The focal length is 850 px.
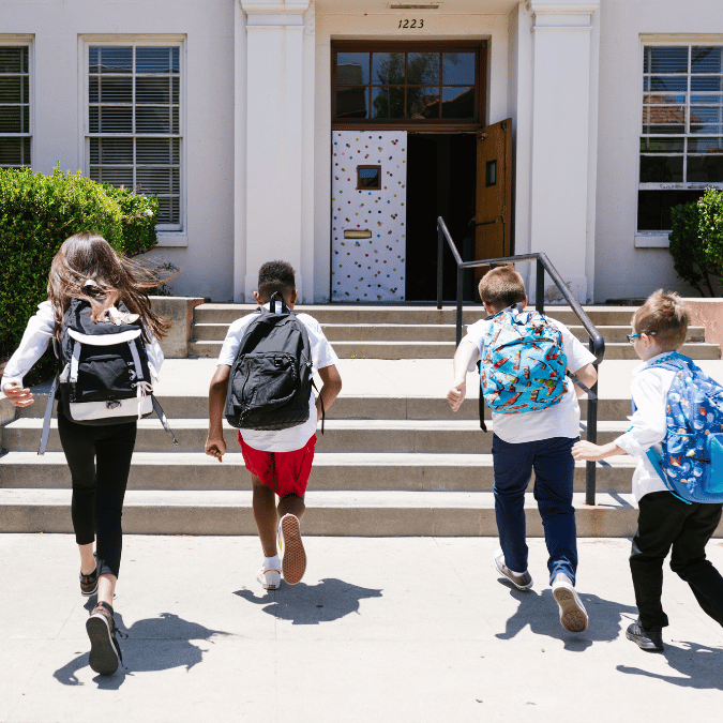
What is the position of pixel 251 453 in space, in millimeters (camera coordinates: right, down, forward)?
(-527, 440, 4074)

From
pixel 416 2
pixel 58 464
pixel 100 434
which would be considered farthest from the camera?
pixel 416 2

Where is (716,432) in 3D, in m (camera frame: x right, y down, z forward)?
(1.38, 0.27, 3.31)

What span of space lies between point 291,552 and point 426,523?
147 centimetres

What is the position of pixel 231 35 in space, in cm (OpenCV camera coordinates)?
(-166, -417, 1091)

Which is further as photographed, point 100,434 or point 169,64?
point 169,64

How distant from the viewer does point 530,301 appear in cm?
1043

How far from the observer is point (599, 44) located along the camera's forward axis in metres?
10.8

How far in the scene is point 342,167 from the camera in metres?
11.4

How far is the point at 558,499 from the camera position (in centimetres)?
391

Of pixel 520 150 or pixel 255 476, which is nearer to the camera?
pixel 255 476

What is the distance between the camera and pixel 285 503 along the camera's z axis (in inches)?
160

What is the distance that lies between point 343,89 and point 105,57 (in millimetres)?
3139

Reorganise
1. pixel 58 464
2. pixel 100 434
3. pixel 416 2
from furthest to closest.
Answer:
1. pixel 416 2
2. pixel 58 464
3. pixel 100 434

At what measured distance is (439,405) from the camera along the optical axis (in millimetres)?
6285

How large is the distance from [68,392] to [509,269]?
6.93ft

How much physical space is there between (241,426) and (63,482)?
224 centimetres

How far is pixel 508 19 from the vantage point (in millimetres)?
11148

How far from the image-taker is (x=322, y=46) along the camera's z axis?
36.5 ft

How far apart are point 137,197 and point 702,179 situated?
742 cm

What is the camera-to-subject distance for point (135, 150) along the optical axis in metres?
11.3

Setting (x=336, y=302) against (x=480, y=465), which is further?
(x=336, y=302)

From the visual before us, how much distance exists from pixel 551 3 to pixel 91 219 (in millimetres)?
6426
